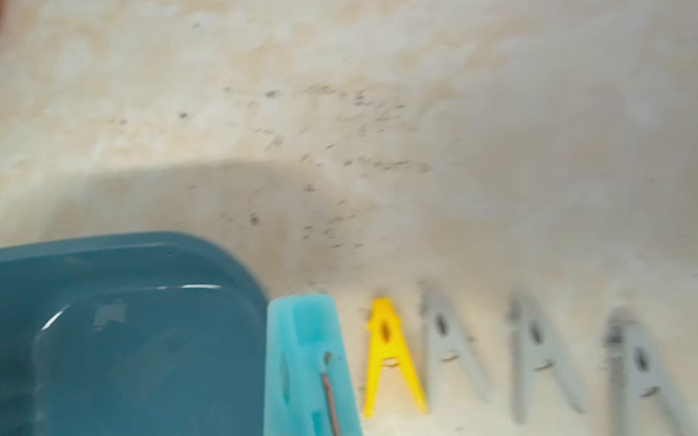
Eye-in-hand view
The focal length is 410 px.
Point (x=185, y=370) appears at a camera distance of 20.1 cm.
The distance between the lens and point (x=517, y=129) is 23.0 cm.
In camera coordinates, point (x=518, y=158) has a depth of 22.8 cm.
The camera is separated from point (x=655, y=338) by 21.9 cm.
